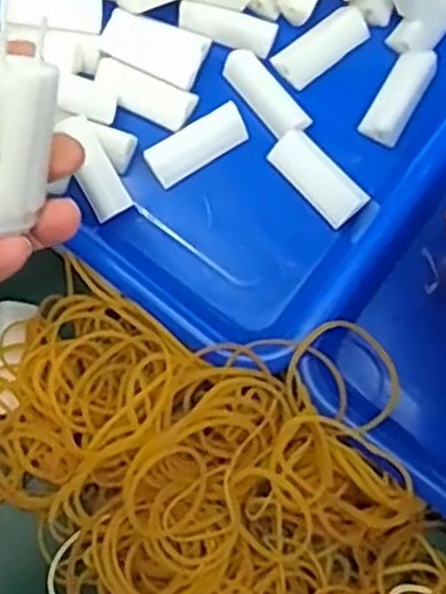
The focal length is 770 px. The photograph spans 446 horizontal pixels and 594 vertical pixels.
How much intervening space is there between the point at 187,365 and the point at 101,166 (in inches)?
3.76

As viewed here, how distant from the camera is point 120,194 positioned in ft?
1.08

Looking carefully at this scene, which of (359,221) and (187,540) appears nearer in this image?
(187,540)

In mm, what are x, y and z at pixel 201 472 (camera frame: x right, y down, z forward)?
(-8, 65, 303)

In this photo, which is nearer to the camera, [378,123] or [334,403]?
[334,403]

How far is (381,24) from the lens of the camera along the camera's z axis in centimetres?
35.6

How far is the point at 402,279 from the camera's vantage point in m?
0.34

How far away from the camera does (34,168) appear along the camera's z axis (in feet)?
0.78

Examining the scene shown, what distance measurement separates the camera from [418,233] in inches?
13.20

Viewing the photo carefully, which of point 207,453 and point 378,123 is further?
point 378,123

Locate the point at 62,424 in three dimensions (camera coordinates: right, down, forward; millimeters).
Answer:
(-61, 47, 300)

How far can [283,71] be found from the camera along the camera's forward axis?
348 millimetres

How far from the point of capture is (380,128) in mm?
338

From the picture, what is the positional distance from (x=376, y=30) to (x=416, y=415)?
18.0 centimetres

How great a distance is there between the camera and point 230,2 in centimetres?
34.6

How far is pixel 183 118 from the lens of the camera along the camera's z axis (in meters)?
0.34

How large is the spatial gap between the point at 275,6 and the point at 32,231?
0.581 ft

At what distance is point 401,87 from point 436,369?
0.414ft

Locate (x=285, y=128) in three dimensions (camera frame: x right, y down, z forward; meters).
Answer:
(0.028, -0.075, 0.333)

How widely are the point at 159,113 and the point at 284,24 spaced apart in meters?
0.08

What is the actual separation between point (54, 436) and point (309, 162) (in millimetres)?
155
